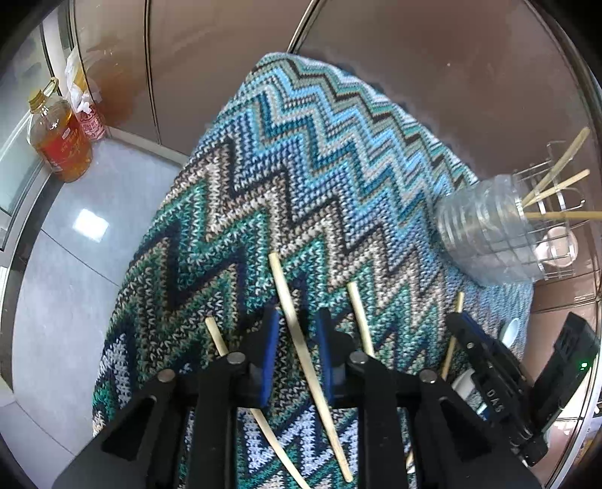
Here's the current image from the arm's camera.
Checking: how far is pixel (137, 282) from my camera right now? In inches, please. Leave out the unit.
4.0

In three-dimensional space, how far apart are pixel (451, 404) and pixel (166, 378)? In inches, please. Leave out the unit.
3.8

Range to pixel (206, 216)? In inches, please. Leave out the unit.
4.8

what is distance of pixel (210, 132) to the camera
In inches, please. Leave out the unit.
5.2

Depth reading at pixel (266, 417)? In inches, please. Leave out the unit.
4.5

